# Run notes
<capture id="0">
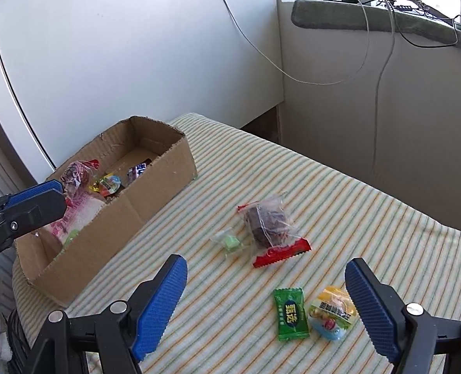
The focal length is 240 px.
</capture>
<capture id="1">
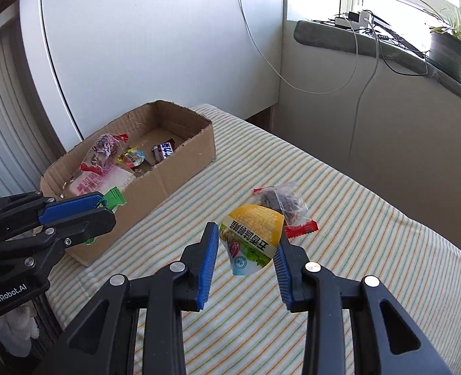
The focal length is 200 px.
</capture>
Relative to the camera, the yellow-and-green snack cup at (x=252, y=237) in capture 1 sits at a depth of 10.5 cm.
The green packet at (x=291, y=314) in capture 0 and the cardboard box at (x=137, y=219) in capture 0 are 19.1 cm apart.
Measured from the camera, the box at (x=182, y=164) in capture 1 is 24.6 cm away.
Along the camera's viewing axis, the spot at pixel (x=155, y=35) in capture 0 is 35.2 cm out.
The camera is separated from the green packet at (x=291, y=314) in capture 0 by 16.7 cm.
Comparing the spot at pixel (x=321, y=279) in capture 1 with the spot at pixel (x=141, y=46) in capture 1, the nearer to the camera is the spot at pixel (x=321, y=279) in capture 1.
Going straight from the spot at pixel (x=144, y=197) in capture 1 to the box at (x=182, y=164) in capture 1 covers 6.2 cm.
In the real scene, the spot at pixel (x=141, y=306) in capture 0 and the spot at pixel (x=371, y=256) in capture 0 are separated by 20.1 cm, point to point.
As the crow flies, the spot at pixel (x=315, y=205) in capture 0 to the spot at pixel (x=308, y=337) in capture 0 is 13.8 cm.
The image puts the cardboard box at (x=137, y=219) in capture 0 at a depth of 26.0 cm.
